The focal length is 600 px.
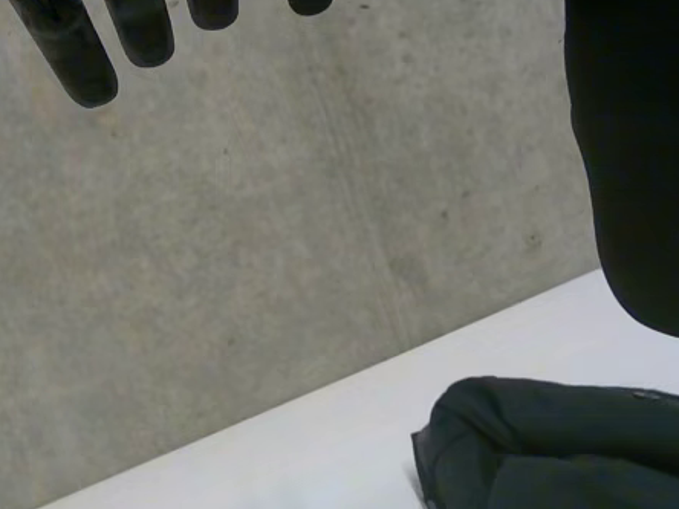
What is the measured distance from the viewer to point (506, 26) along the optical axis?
2.478ft

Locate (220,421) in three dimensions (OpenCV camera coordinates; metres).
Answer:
(-0.147, 0.207, 0.747)

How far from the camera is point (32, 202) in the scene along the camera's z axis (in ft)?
2.131

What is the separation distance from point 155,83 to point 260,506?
459 millimetres

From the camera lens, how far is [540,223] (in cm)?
81.6

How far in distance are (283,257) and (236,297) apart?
0.245 ft

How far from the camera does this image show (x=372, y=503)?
1.723 feet

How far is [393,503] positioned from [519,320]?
341mm

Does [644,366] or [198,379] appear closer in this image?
[644,366]

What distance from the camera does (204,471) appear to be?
664 millimetres

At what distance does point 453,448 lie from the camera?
1.493 ft

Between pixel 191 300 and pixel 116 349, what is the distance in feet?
0.339

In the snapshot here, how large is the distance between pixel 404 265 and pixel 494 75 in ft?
0.880

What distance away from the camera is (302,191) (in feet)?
2.377

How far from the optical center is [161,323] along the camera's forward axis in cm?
70.9

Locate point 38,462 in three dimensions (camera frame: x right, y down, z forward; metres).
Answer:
(-0.353, 0.244, 0.699)

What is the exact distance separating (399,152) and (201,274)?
286mm

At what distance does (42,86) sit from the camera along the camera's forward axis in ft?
2.073

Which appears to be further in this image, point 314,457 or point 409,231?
point 409,231

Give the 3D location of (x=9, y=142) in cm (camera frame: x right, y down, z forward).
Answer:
(-35.6, -12.1, 63.4)
